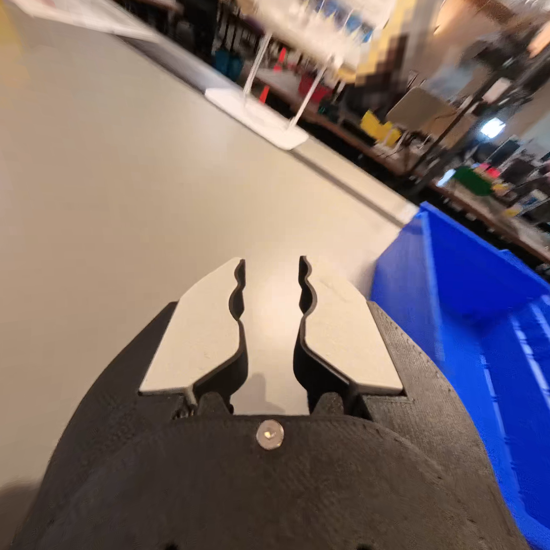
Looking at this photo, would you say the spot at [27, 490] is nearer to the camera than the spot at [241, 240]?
yes
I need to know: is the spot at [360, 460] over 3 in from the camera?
no
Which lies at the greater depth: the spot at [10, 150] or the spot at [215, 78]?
My answer is the spot at [215, 78].
